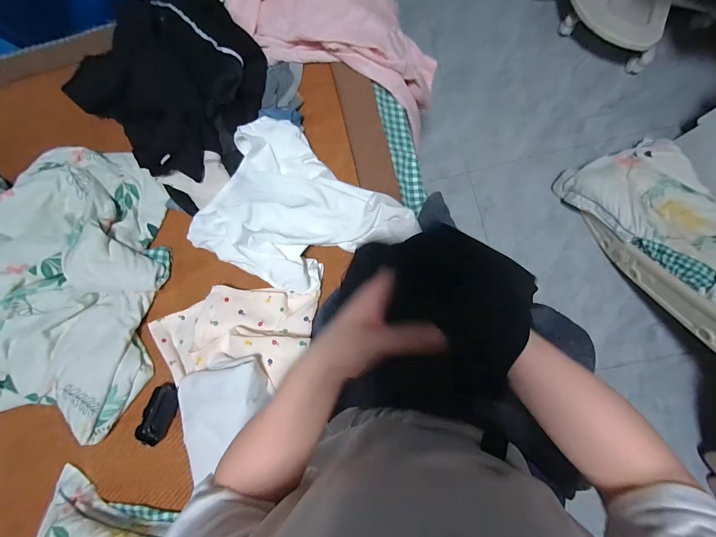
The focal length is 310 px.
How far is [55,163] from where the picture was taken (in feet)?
2.21

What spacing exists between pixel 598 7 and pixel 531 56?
225 mm

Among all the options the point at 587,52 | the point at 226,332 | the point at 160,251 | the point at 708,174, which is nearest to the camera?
the point at 226,332

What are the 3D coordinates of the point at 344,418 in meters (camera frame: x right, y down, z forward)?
(-0.022, 0.240, 0.501)

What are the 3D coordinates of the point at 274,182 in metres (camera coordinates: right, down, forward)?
(-0.173, -0.178, 0.646)

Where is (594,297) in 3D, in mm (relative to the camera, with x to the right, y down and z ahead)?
(813, 101, 1084)

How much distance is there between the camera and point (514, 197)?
115.3 cm

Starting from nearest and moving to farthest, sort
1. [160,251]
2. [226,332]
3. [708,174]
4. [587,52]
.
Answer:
[226,332]
[160,251]
[708,174]
[587,52]

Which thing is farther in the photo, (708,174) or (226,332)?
(708,174)

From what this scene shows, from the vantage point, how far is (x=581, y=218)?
43.76 inches

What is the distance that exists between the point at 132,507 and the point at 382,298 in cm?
71.2

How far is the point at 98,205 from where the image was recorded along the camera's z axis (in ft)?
2.16

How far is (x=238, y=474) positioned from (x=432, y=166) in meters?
1.14

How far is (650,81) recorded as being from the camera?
45.24 inches

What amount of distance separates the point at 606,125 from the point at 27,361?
182.3 centimetres

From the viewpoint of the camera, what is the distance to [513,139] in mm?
1194

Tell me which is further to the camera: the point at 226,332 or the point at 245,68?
the point at 245,68

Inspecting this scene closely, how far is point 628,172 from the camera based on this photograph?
1000 mm

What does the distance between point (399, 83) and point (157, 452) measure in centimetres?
91.6

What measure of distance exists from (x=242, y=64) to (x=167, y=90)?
0.542 feet

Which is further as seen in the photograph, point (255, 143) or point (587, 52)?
point (587, 52)

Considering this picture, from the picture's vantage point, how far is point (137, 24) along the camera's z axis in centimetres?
63.8

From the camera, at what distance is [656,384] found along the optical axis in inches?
40.25
